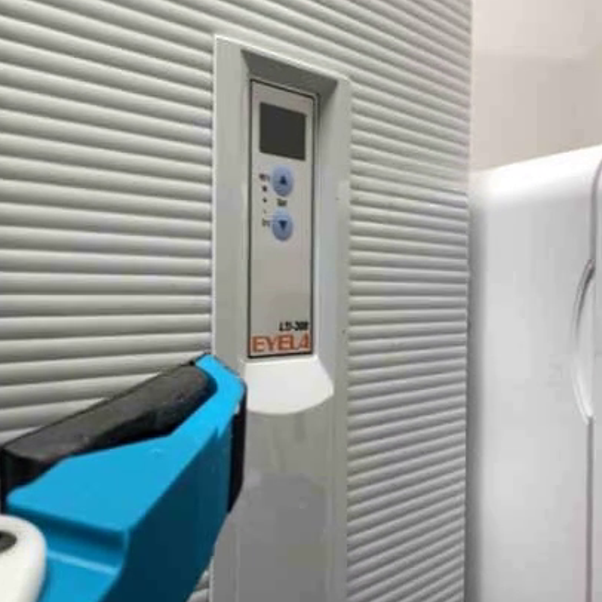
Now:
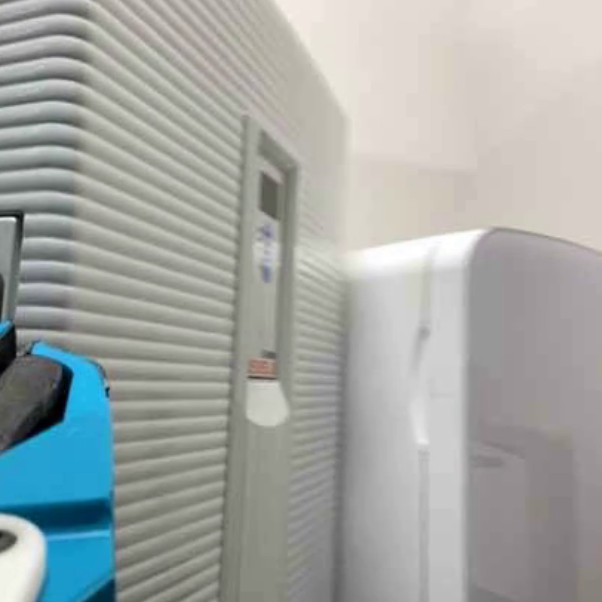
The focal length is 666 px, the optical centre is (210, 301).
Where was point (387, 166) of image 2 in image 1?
[516, 98]
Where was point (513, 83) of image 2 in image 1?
out of view
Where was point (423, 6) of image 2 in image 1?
out of view
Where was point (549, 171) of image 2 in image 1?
out of view
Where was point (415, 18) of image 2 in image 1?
out of view
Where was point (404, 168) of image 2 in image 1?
[536, 98]
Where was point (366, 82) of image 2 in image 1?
out of view
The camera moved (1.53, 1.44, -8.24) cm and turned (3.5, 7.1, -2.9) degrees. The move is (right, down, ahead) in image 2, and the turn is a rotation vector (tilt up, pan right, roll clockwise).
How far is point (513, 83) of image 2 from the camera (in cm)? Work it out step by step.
Match in image 1: out of view, so can't triangulate
Estimated depth: about 72.1 cm
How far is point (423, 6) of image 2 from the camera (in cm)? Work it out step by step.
Match in image 1: out of view, so can't triangulate
Estimated depth: about 80.3 cm
